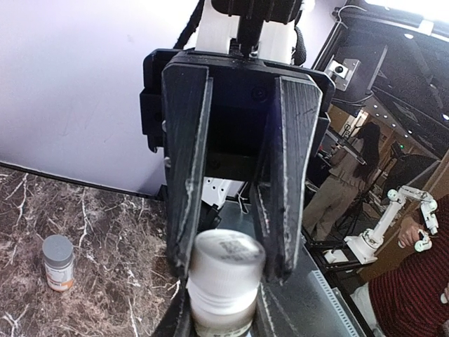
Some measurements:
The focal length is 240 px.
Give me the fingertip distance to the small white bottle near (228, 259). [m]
0.035 meters

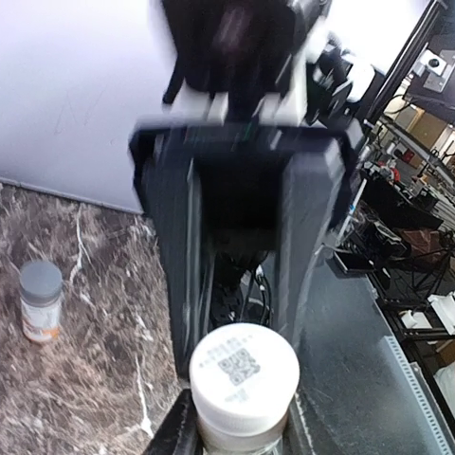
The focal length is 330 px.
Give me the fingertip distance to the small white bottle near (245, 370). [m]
0.033 meters

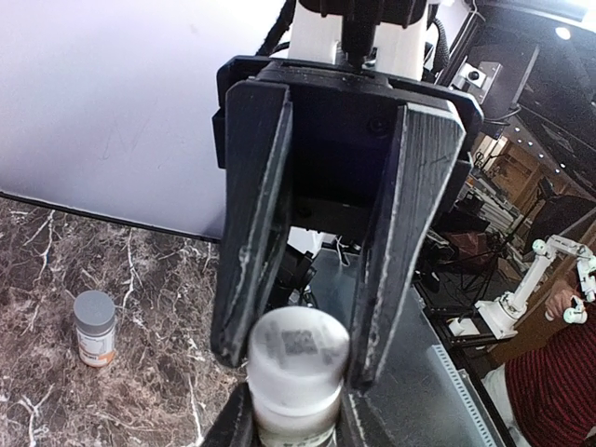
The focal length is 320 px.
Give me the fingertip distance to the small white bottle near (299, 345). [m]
0.032 meters

